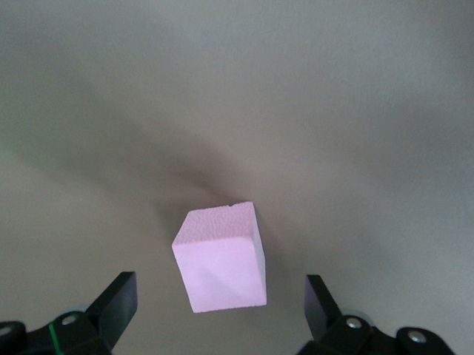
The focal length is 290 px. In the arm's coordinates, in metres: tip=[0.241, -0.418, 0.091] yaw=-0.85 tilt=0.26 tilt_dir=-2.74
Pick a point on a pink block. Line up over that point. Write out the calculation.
Pink block: pixel (218, 251)
Where the gripper would land: (227, 256)
Error right in the picture: about -0.007 m
Error up in the picture: about 0.005 m
Picture right, in the arm's axes = (cos(yaw), sin(yaw)) = (cos(-0.85), sin(-0.85)) = (0.660, -0.751)
Picture up, in the arm's axes = (-sin(yaw), cos(yaw)) = (0.751, 0.660)
Move = error right * picture right + error up * picture up = -0.007 * (0.660, -0.751) + 0.005 * (0.751, 0.660) = (-0.001, 0.009) m
New position = tip + move = (0.241, -0.418) + (-0.001, 0.009) = (0.240, -0.409) m
Distance to move = sqrt((-0.001)^2 + 0.009^2) = 0.009 m
Lined up before the move (within 0.02 m)? 0.009 < 0.02, so yes
